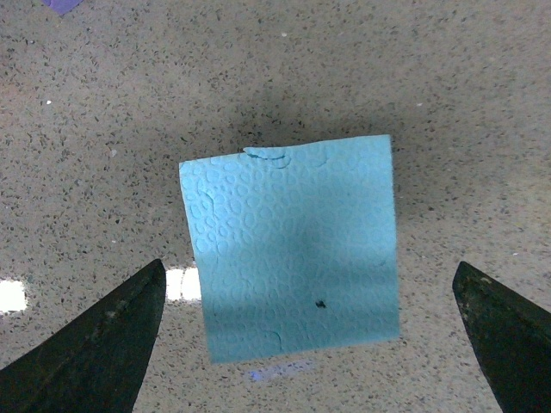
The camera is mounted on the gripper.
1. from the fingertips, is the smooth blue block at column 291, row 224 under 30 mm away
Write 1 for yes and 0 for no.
1
